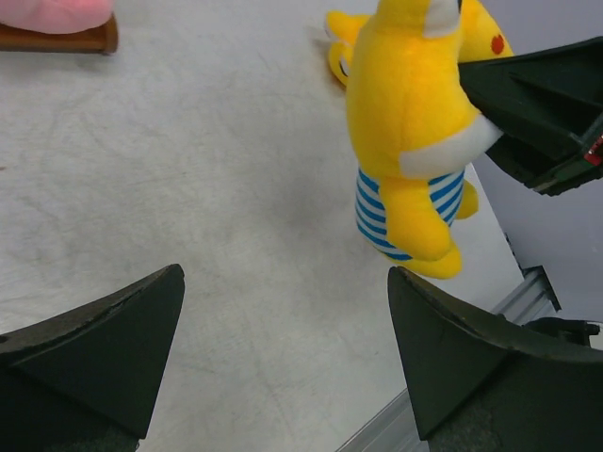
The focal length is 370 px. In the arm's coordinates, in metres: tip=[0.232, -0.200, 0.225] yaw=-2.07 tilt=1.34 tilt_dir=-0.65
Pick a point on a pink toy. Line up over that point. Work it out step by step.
Pink toy: at (44, 16)
Where the gripper would land: (154, 331)
Error right in the image ≈ -0.133 m
Error up in the image ≈ 0.209 m
Image right, in the arm's axes = (cos(yaw), sin(yaw)) = (cos(-2.07), sin(-2.07)) = (-0.479, -0.878)
Image up, in the arm's axes = (-sin(yaw), cos(yaw)) = (0.878, -0.479)
Move = error right * image right + error up * image up = -0.133 * (-0.479, -0.878) + 0.209 * (0.878, -0.479) = (0.247, 0.017) m
New position = tip + move = (0.232, -0.200) + (0.247, 0.017) = (0.479, -0.183) m
Distance to move = sqrt(0.247^2 + 0.017^2) = 0.248 m
Lined up to begin with (within 0.02 m)? 0.248 >= 0.02, so no
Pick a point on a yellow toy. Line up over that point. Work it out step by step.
Yellow toy: at (417, 131)
Where the gripper would land: (154, 331)
Error right in the image ≈ 0.054 m
Error up in the image ≈ 0.075 m
Image right, in the arm's axes = (cos(yaw), sin(yaw)) = (cos(-2.07), sin(-2.07)) = (-0.479, -0.878)
Image up, in the arm's axes = (-sin(yaw), cos(yaw)) = (0.878, -0.479)
Move = error right * image right + error up * image up = 0.054 * (-0.479, -0.878) + 0.075 * (0.878, -0.479) = (0.040, -0.083) m
New position = tip + move = (0.232, -0.200) + (0.040, -0.083) = (0.272, -0.283) m
Distance to move = sqrt(0.040^2 + (-0.083)^2) = 0.092 m
Lined up to begin with (within 0.02 m)? 0.092 >= 0.02, so no
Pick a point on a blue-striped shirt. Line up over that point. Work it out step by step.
Blue-striped shirt: at (447, 187)
Where the gripper would land: (154, 331)
Error right in the image ≈ 0.104 m
Error up in the image ≈ 0.069 m
Image right, in the arm's axes = (cos(yaw), sin(yaw)) = (cos(-2.07), sin(-2.07)) = (-0.479, -0.878)
Image up, in the arm's axes = (-sin(yaw), cos(yaw)) = (0.878, -0.479)
Move = error right * image right + error up * image up = 0.104 * (-0.479, -0.878) + 0.069 * (0.878, -0.479) = (0.011, -0.124) m
New position = tip + move = (0.232, -0.200) + (0.011, -0.124) = (0.243, -0.324) m
Distance to move = sqrt(0.011^2 + (-0.124)^2) = 0.124 m
Lined up to begin with (within 0.02 m)? 0.124 >= 0.02, so no
